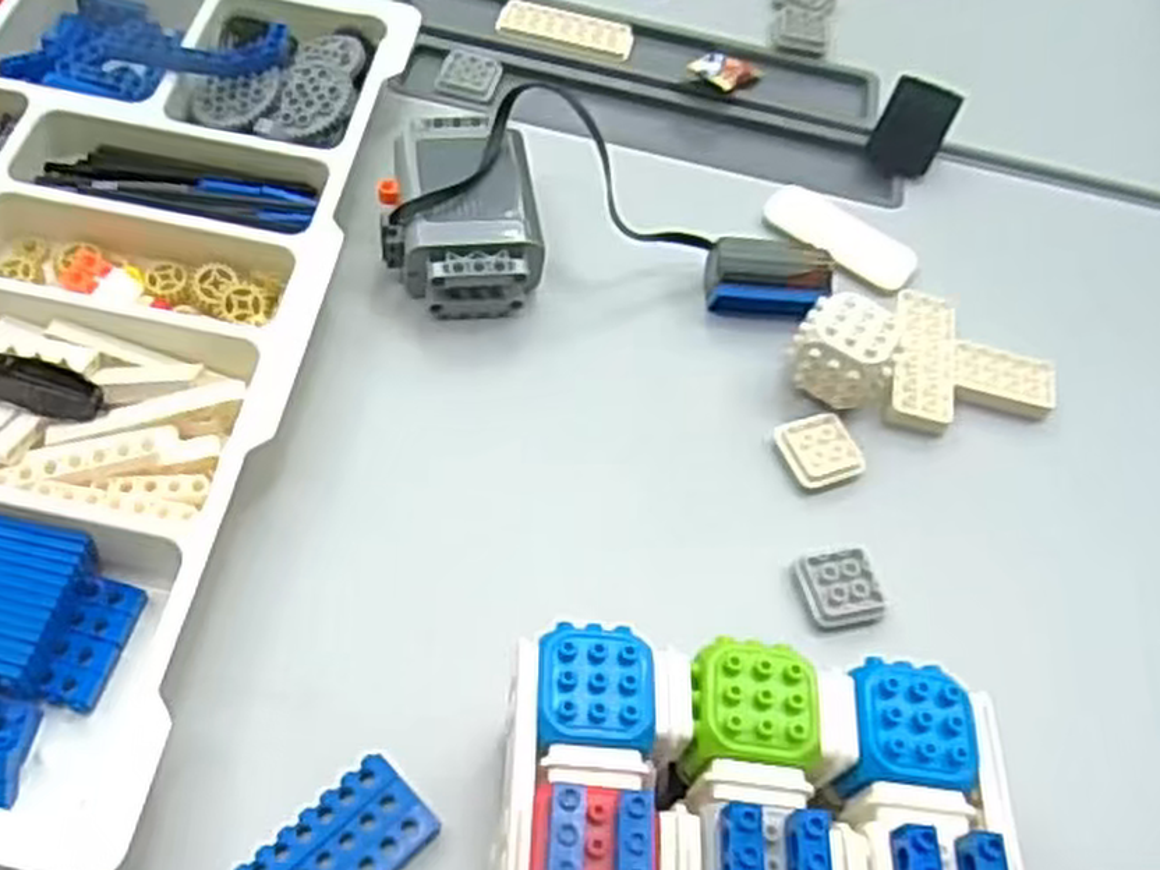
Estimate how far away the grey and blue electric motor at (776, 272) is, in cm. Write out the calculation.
Edges: (703, 273), (832, 283)
Actual size ~ 5.2 cm
Apparent size = sqrt((832 - 703)**2 + (283 - 273)**2) = 129 px
Focal length ~ 1060 px
Depth = focal length * actual size / apparent size = 1060 * 5.2 / 129 = 42.7 cm
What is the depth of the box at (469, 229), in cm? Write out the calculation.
Edges: (462, 115), (462, 319)
Actual size ~ 8.4 cm
Apparent size = 319 - 115 = 204 px
Depth = focal length * actual size / apparent size = 1060 * 8.4 / 204 = 43.6 cm
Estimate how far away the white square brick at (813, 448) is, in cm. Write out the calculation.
Edges: (802, 418), (836, 486)
Actual size ~ 2.9 cm
Apparent size = sqrt((836 - 802)**2 + (486 - 418)**2) = 76 px
Depth = focal length * actual size / apparent size = 1060 * 2.9 / 76 = 40.4 cm
